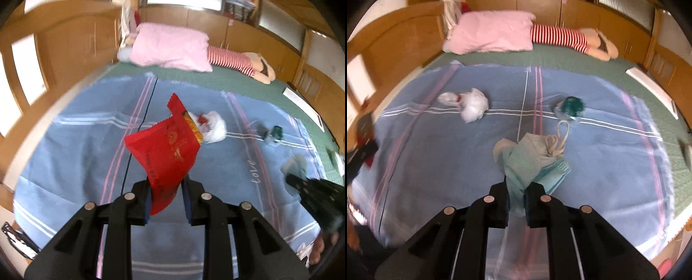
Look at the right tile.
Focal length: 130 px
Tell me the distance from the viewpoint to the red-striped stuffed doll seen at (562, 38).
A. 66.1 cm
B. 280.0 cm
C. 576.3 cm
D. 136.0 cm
A. 66.1 cm
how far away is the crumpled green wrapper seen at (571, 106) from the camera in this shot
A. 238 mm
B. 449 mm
A. 238 mm
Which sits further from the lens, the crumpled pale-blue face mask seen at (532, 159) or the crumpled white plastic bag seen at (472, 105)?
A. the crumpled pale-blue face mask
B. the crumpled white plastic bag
B. the crumpled white plastic bag
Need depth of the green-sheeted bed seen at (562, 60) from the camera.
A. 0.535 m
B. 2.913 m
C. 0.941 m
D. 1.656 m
A. 0.535 m
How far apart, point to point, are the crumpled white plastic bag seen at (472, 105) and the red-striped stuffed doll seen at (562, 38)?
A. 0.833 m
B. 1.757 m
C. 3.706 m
A. 0.833 m
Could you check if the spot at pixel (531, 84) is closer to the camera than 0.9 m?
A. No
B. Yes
B. Yes
